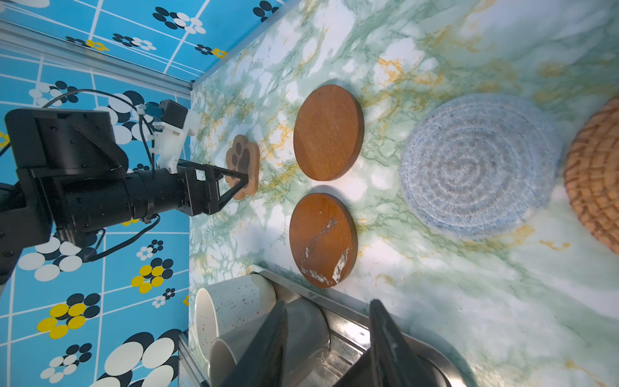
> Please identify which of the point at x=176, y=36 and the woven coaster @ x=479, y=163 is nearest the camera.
The woven coaster @ x=479, y=163.
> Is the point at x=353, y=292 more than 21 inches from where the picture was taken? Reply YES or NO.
NO.
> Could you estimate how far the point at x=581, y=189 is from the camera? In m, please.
0.131 meters.
